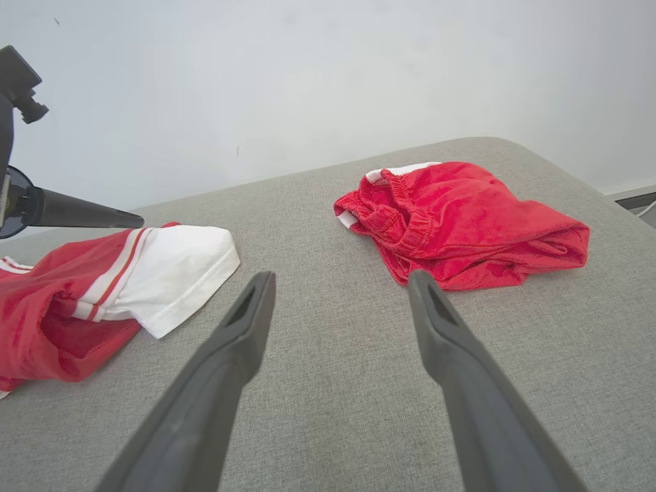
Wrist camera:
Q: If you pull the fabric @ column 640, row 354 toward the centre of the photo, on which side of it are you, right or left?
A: left
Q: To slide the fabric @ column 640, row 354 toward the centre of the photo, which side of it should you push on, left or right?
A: right
